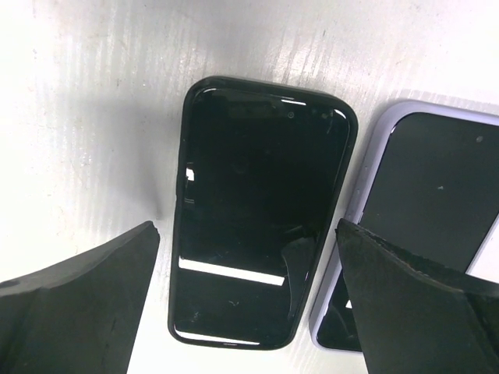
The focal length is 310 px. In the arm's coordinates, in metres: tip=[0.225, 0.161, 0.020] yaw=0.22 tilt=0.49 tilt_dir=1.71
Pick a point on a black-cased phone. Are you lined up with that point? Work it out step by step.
Black-cased phone: pixel (261, 210)
Where the gripper would land: (247, 223)
Error right in the picture ≈ 0.007 m
Error up in the picture ≈ 0.008 m
Picture right, in the arm's axes = (cos(yaw), sin(yaw)) = (cos(0.22), sin(0.22)) = (0.976, 0.218)
Picture up, in the arm's axes = (-sin(yaw), cos(yaw)) = (-0.218, 0.976)
Move = error right × picture right + error up × picture up = 0.007 × (0.976, 0.218) + 0.008 × (-0.218, 0.976) = (0.005, 0.009) m
New position = tip + move = (0.225, 0.161) + (0.005, 0.009) = (0.230, 0.170) m
Length of the move = √(0.005² + 0.009²) = 0.010 m
Lined up (within 0.02 m)? 0.010 < 0.02, so yes
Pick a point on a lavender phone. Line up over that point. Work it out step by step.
Lavender phone: pixel (429, 202)
Where the gripper would land: (247, 223)
Error right in the picture ≈ 0.089 m
Error up in the picture ≈ 0.012 m
Picture right, in the arm's axes = (cos(yaw), sin(yaw)) = (cos(0.22), sin(0.22)) = (0.976, 0.218)
Picture up, in the arm's axes = (-sin(yaw), cos(yaw)) = (-0.218, 0.976)
Move = error right × picture right + error up × picture up = 0.089 × (0.976, 0.218) + 0.012 × (-0.218, 0.976) = (0.084, 0.031) m
New position = tip + move = (0.225, 0.161) + (0.084, 0.031) = (0.309, 0.192) m
Length of the move = √(0.084² + 0.031²) = 0.090 m
Lined up already (within 0.02 m)? 0.090 ≥ 0.02, so no
